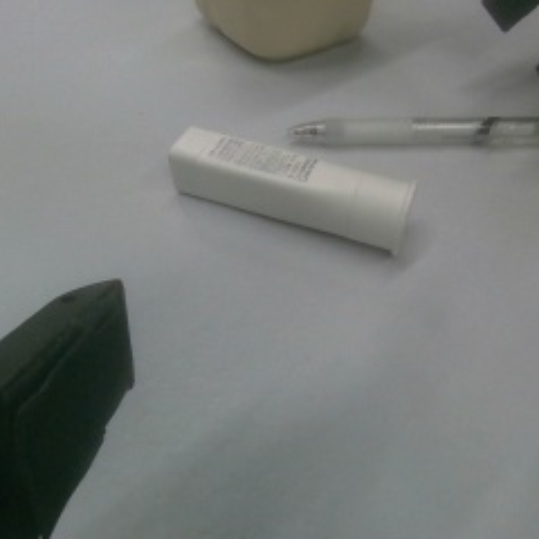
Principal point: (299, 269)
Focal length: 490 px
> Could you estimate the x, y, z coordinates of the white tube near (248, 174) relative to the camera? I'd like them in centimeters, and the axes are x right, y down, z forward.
(-1.8, -3.4, 17.1)
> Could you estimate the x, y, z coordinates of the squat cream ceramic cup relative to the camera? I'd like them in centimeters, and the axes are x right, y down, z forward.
(-0.8, -11.8, 23.8)
